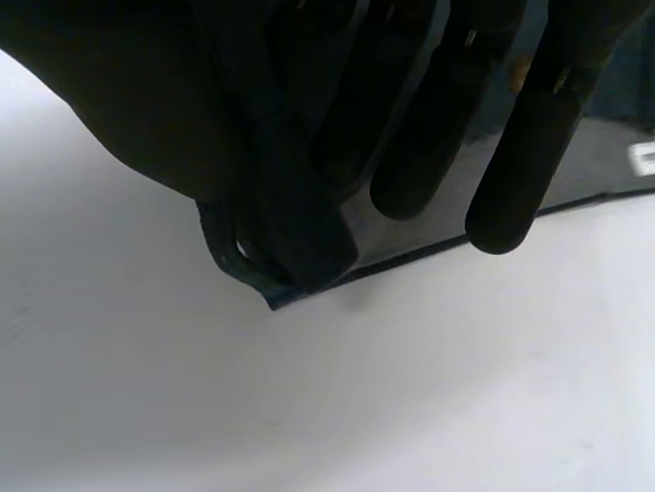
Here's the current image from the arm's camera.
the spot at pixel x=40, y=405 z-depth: 17.8 cm
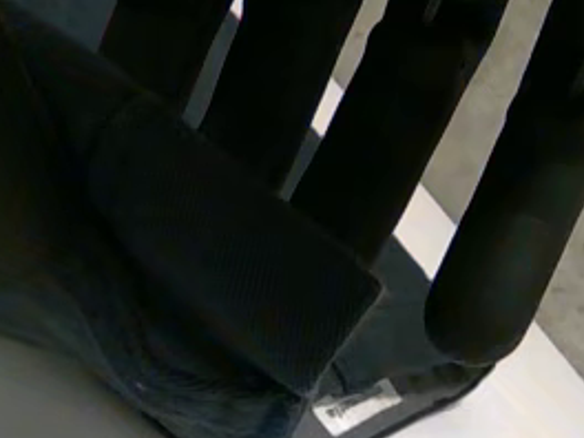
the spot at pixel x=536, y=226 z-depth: 13.0 cm
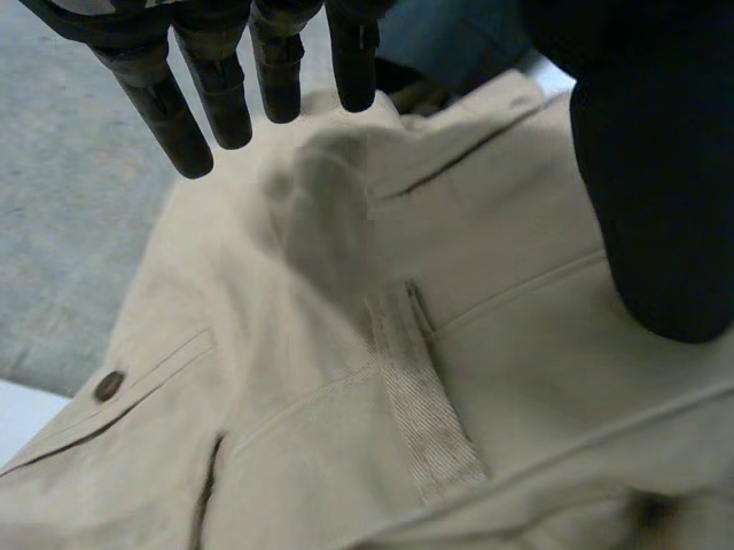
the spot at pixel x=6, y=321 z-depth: 45.6 cm
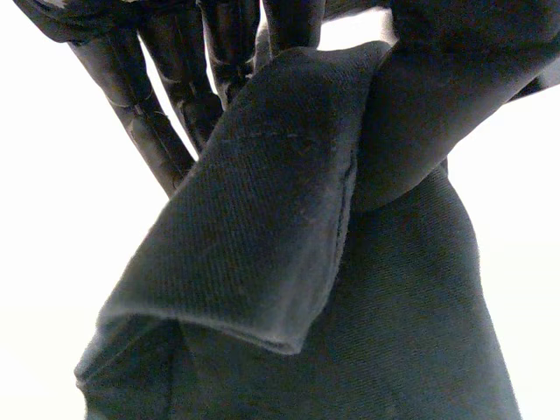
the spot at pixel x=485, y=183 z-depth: 48.0 cm
